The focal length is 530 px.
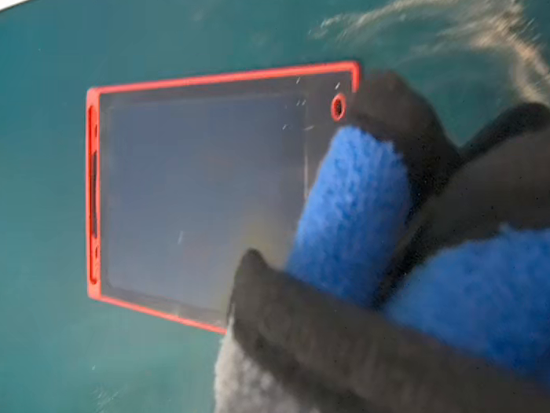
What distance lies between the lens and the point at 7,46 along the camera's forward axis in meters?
0.457

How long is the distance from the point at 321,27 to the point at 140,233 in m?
0.178

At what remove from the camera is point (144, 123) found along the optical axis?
1.172ft

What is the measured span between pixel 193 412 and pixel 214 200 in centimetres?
13.0

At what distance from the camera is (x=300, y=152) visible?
28.5cm

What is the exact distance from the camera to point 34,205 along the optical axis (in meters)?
0.441

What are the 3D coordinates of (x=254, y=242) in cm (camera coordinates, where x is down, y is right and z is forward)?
(1.9, -1.1, 30.4)

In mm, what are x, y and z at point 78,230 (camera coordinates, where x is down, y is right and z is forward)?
(17, -149, 406)

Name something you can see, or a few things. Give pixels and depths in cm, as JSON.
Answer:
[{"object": "red-framed drawing tablet", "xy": [198, 194], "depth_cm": 33.0}]

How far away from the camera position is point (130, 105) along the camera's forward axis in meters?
0.365

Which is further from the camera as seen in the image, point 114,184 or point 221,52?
point 114,184

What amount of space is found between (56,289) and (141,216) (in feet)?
0.400

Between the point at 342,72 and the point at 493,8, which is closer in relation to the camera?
the point at 493,8

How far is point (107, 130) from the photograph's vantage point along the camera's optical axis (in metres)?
0.381

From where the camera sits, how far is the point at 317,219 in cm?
8.5

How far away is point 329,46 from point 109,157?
186 mm

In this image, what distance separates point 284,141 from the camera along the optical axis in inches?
11.47

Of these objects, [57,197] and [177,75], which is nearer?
[177,75]
